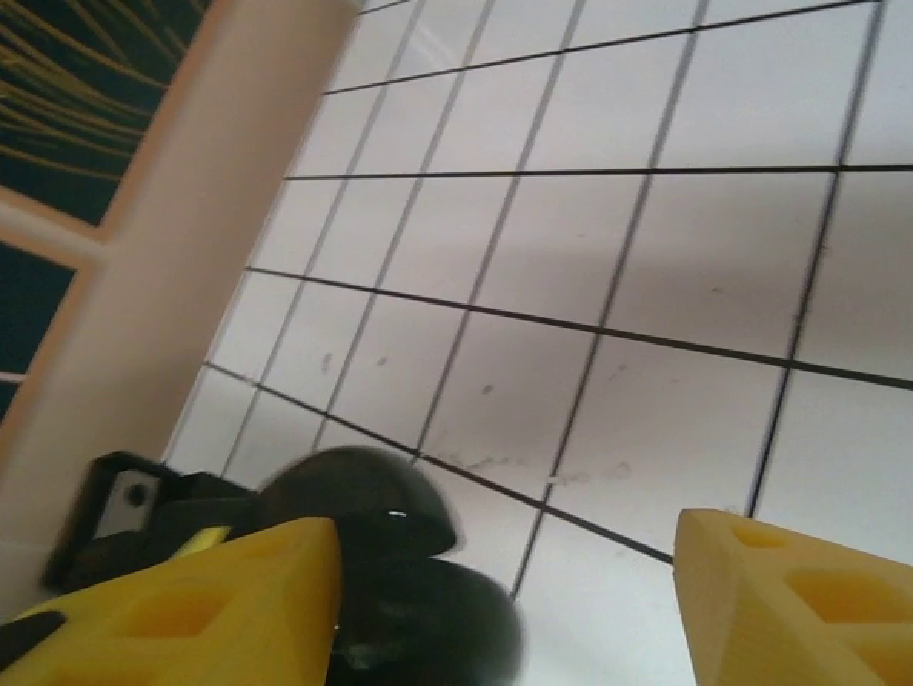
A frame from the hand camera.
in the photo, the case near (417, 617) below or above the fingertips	below
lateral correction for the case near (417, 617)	left
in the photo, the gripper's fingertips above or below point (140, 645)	above
